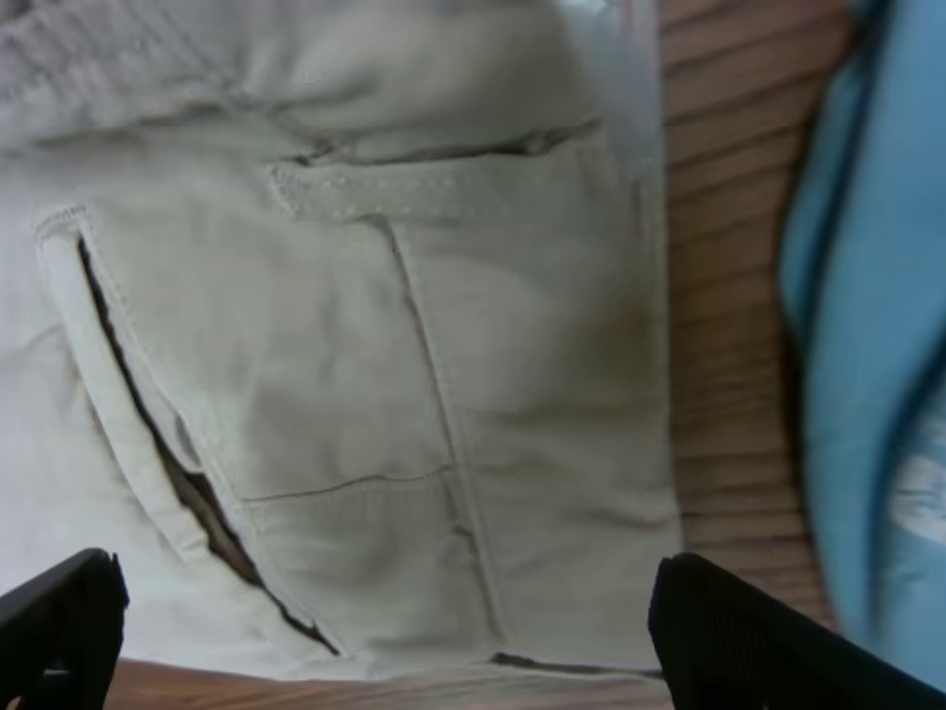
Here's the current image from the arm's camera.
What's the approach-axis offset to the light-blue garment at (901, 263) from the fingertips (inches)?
The forward distance from the fingertips along the gripper's pointing direction to the light-blue garment is 2 inches.
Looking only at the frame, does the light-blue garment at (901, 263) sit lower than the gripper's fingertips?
No.
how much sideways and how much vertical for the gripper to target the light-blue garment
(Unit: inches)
In the plane normal to the approach direction, the tool must move to align with the light-blue garment by 4 inches right and 1 inch up.
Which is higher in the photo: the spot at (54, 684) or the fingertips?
The fingertips are higher in the photo.
